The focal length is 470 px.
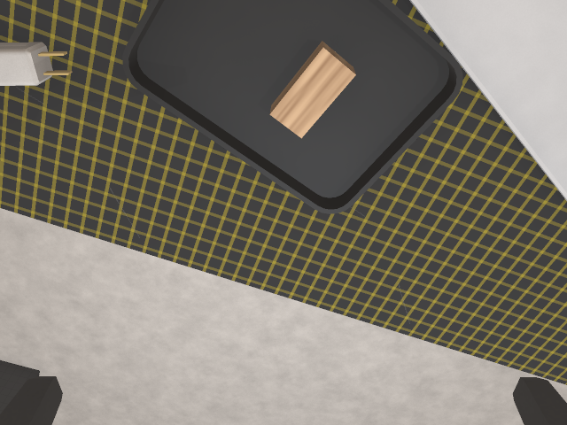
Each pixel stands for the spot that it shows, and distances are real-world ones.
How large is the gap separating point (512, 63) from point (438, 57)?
0.050 metres

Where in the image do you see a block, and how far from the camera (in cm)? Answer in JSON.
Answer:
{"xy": [312, 89], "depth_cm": 31.1}

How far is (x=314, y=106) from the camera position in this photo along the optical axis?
31.7 cm

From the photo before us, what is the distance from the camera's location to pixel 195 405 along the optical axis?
1.506 m

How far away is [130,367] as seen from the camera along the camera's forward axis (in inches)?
56.07

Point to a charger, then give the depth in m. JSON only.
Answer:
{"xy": [27, 64], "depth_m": 0.306}

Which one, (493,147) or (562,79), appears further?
(493,147)

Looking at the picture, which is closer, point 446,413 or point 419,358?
point 419,358

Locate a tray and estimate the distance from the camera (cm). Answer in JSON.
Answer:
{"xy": [259, 57], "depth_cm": 32.2}

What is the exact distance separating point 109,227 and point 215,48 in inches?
7.18

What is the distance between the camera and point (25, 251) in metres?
1.212

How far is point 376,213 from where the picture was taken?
0.386 m

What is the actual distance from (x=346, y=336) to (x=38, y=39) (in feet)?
3.795

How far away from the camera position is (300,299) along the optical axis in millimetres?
437

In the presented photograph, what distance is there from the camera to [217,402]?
1495mm

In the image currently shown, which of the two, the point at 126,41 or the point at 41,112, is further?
the point at 41,112

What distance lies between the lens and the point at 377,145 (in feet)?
1.155

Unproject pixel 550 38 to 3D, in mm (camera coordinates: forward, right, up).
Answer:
(309, 175, 114)

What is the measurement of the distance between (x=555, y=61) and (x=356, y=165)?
0.489 ft

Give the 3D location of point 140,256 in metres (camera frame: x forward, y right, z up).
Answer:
(1.205, -0.367, -0.112)
